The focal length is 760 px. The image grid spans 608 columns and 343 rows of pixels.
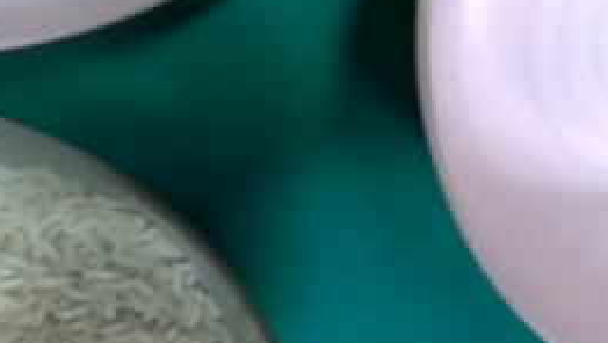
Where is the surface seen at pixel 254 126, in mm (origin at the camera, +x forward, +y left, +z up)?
(150, 10, 9)

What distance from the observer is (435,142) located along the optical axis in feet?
0.338

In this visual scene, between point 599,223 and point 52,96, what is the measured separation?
0.347ft

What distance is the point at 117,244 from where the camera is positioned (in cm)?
14.5

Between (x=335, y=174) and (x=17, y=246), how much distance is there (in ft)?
0.206

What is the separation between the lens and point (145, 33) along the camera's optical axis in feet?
0.481

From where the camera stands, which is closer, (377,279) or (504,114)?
(504,114)

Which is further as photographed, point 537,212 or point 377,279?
point 377,279

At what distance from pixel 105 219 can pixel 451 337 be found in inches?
2.99

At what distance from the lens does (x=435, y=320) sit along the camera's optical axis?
158mm

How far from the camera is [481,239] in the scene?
104 millimetres

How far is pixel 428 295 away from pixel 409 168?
2.8 cm

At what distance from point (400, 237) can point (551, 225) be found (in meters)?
0.034

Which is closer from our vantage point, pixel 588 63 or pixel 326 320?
pixel 588 63

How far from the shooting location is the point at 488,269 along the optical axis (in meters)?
0.102

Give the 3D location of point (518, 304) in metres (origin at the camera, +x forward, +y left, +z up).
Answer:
(0.102, -0.030, -0.018)

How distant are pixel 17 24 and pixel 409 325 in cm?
9.6

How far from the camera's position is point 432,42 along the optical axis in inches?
4.11

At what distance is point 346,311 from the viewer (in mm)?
157

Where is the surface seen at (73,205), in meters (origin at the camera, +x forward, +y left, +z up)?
(0.145, 0.044, -0.007)

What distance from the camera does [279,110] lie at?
0.493 feet
